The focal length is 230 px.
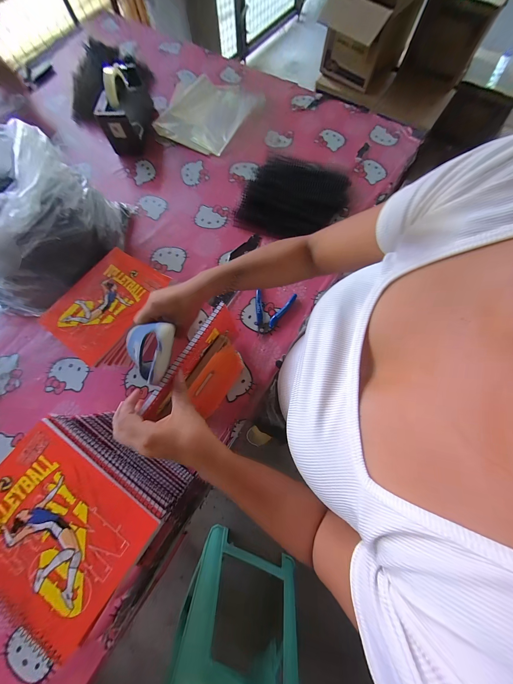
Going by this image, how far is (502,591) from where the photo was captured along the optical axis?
9.8 centimetres

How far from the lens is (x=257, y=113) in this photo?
2.103 feet

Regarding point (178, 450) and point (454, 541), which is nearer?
point (454, 541)

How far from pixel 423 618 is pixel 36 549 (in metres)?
0.361

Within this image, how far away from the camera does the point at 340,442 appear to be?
7.33 inches

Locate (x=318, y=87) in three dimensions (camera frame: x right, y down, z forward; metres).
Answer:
(0.393, -1.604, 1.424)

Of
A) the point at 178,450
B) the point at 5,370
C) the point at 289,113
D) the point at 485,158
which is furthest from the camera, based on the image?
the point at 289,113

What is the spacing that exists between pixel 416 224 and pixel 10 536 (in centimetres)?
52.3

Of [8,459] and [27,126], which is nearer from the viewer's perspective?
[8,459]

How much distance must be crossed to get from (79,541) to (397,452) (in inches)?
13.35

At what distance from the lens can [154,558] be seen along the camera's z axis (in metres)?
0.369

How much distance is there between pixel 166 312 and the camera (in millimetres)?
334

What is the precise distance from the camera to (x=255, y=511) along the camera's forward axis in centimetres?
27.8

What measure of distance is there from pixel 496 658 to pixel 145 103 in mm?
1049

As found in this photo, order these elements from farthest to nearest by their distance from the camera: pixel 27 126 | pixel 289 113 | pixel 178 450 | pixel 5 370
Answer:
pixel 289 113
pixel 5 370
pixel 27 126
pixel 178 450

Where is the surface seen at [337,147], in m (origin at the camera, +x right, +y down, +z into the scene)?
(0.224, -0.534, 0.623)

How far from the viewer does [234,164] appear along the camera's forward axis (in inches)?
23.56

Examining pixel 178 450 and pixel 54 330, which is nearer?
pixel 178 450

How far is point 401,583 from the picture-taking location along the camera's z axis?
0.416 ft

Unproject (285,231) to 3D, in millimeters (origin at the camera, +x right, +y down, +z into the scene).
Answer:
(67, -259, 529)

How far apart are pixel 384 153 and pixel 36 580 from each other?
1.031m

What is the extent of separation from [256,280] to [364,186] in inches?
17.72

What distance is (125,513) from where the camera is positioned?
0.258 m
